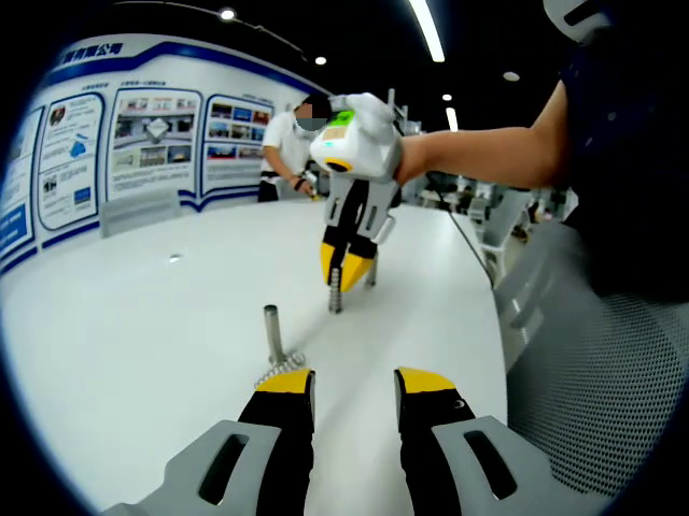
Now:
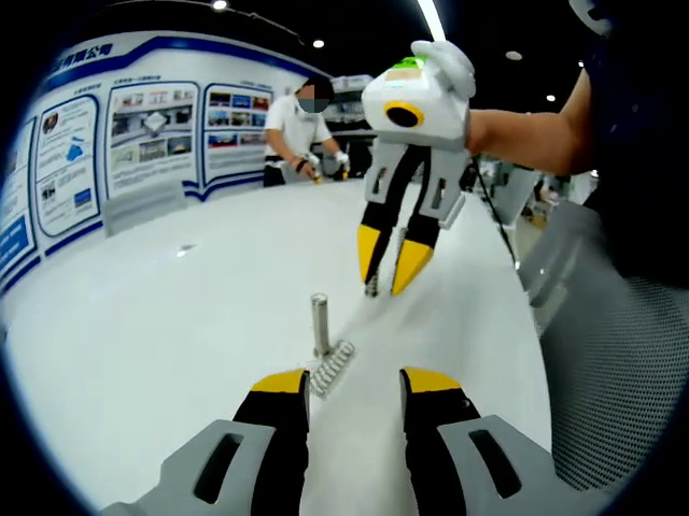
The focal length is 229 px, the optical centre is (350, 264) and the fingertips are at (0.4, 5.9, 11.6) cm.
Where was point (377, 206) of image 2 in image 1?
[333, 229]
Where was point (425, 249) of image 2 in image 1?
[360, 261]
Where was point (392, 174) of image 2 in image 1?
[343, 203]
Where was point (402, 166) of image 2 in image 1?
[350, 196]
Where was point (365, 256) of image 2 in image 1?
[325, 268]
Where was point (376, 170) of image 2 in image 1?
[332, 199]
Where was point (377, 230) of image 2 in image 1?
[333, 247]
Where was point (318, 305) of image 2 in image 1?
[269, 315]
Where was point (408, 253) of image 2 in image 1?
[348, 264]
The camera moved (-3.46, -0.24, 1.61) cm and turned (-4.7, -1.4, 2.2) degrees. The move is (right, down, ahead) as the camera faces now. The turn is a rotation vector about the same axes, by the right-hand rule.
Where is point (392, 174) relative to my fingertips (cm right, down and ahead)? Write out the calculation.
Same point in image 1: (343, 203)
Lens distortion: too large to triangulate
Depth by eye ≈ 17.7 cm
Right of the camera ≈ 3.4 cm
Down from the camera ≈ -7.4 cm
Offset = (right, down, depth) − fingertips = (3.4, -7.4, 17.7) − (0.4, 5.9, 11.6) = (3.0, -13.3, 6.1) cm
Would the fingertips close on that exact spot? no
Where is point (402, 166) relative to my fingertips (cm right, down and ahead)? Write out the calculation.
Same point in image 1: (350, 196)
Lens distortion: too large to triangulate
Depth by eye ≈ 17.7 cm
Right of the camera ≈ 4.3 cm
Down from the camera ≈ -8.3 cm
Offset = (right, down, depth) − fingertips = (4.3, -8.3, 17.7) − (0.4, 5.9, 11.6) = (3.9, -14.2, 6.1) cm
Would the fingertips close on that exact spot? no
